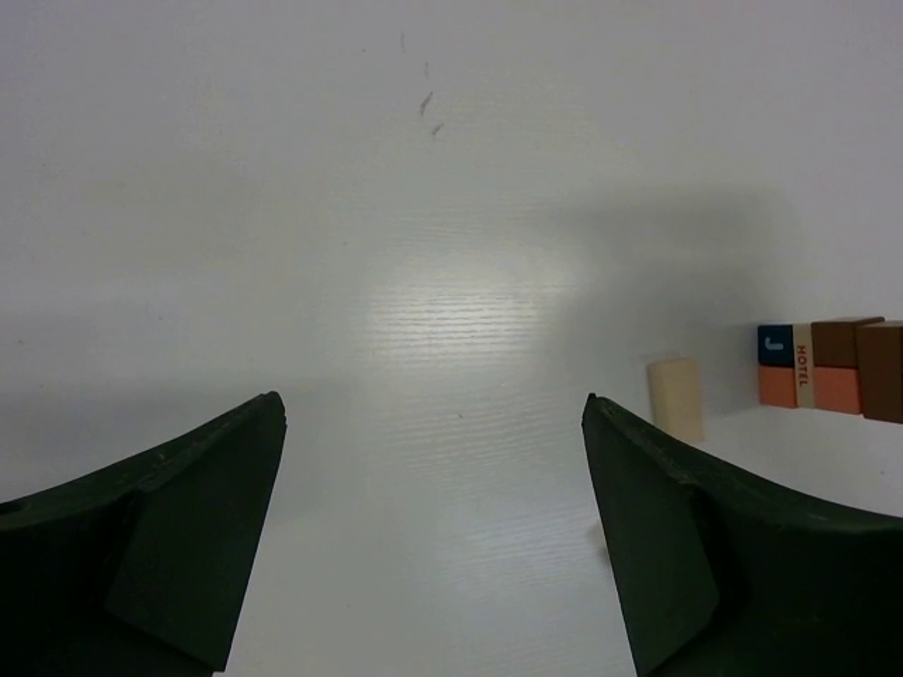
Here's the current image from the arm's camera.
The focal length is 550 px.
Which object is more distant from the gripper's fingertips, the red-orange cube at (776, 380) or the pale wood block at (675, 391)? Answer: the red-orange cube
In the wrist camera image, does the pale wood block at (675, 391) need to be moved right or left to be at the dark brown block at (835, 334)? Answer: right
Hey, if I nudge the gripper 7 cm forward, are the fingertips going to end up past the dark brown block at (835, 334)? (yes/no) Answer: no
